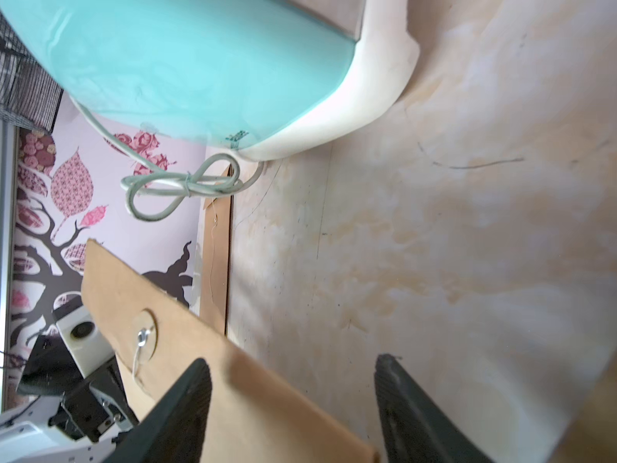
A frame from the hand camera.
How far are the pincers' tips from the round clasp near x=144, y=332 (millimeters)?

110

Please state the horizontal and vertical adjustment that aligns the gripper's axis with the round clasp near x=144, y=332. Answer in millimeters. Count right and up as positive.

(-90, -39)

